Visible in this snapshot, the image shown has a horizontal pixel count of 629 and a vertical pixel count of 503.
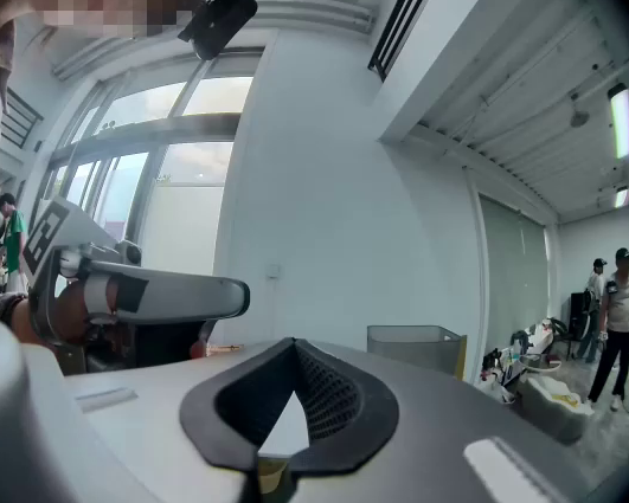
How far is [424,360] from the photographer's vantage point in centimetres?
54.6

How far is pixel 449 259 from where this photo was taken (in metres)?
1.360

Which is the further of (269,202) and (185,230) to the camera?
(185,230)

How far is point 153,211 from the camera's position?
50.01 inches

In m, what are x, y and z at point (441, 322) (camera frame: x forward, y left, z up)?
(1.267, -1.048, -0.573)

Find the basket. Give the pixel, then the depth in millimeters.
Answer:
(415, 347), 563 millimeters

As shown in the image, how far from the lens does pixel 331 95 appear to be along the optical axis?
138.1cm

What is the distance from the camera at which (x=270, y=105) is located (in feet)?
4.107

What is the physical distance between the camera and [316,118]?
1305 mm

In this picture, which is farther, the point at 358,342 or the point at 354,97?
the point at 354,97

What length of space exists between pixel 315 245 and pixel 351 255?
0.247 metres

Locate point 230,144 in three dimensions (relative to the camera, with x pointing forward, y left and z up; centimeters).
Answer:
(148.1, 79.9, 104.8)

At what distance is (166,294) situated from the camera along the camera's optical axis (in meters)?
0.073

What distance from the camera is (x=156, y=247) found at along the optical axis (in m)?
1.241

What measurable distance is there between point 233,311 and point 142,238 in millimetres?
1901

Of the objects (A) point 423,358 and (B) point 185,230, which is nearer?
(A) point 423,358

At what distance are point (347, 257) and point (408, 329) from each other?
571mm

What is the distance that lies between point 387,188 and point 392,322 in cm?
99.6
